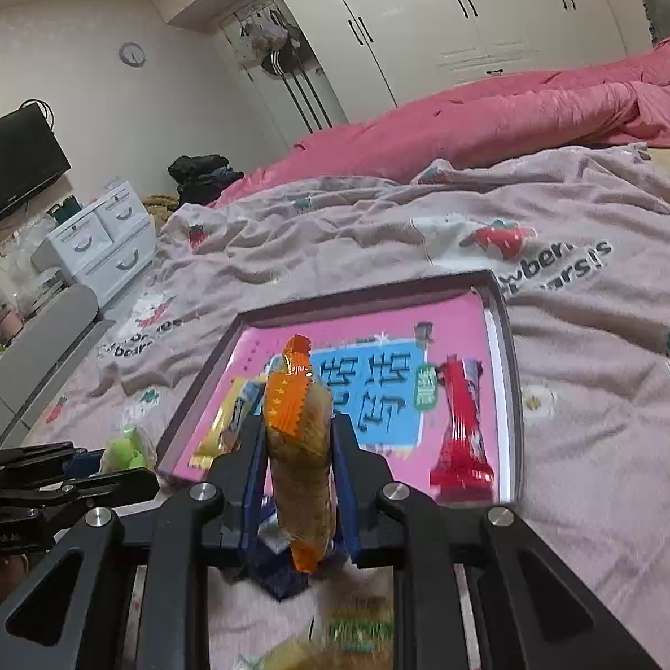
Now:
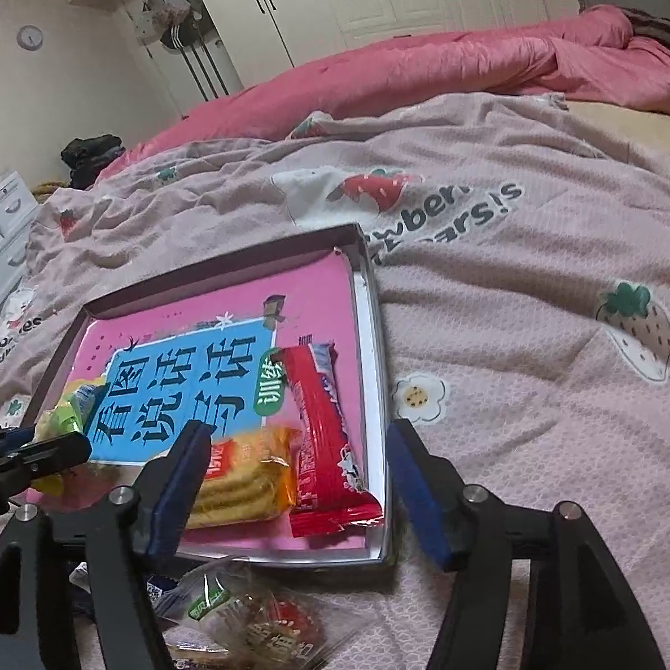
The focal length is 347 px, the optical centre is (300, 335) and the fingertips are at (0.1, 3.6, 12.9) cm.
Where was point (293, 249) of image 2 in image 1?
[438, 286]
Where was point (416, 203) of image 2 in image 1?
[533, 255]
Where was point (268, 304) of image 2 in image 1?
[418, 328]
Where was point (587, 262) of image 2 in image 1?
[655, 309]
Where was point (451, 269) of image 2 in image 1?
[558, 311]
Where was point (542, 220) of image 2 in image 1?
[625, 274]
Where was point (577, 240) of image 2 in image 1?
[649, 292]
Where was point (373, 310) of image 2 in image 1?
[505, 338]
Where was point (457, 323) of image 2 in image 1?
[562, 352]
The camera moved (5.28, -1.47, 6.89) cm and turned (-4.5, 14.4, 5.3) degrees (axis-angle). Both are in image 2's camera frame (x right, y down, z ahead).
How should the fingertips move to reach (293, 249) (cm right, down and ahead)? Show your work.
In image 1: (438, 286)
Lens distortion: too large to triangulate
Estimated depth: about 27.3 cm
Right of the camera = (x - centre x) * depth / focal length = (293 - 300) * 27.3 / 347 = -0.6 cm
Down from the camera = (y - centre y) * depth / focal length = (249 - 335) * 27.3 / 347 = -6.8 cm
Offset = (right, down, depth) - fingertips = (-0.6, -6.8, 27.3) - (0.1, 3.6, 12.9) = (-0.7, -10.4, 14.4) cm
Between the fingers? no
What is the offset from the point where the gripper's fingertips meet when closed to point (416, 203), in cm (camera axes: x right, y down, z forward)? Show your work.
In image 1: (533, 255)
Lens distortion: too large to triangulate
Estimated depth: about 25.4 cm
Right of the camera: about 9.3 cm
Down from the camera: about -10.6 cm
Offset = (right, down, depth) - fingertips = (9.3, -10.6, 25.4) - (0.1, 3.6, 12.9) = (9.2, -14.2, 12.5) cm
Between the fingers? no
